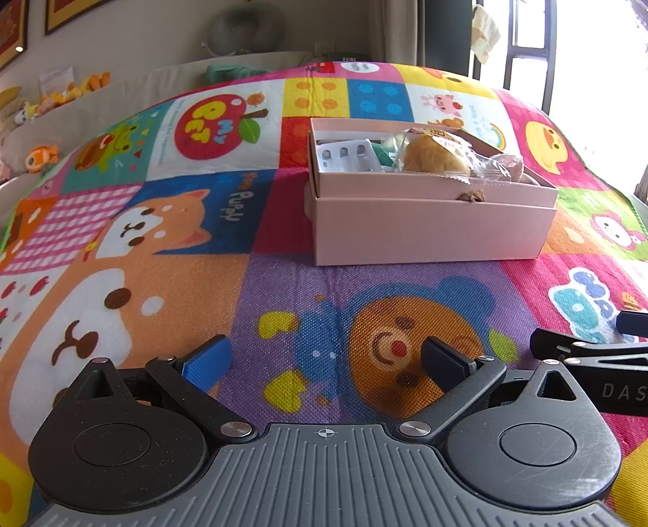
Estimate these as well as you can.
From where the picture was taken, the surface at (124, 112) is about 90.7 centimetres away.
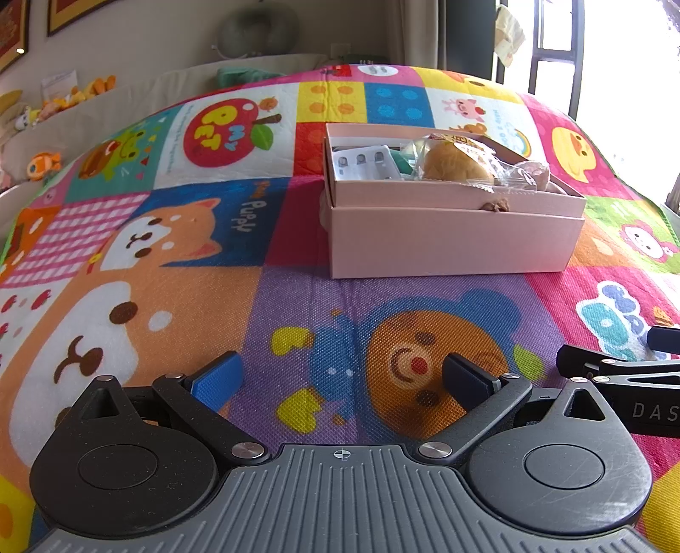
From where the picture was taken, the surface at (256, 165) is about 38.2 centimetres away.
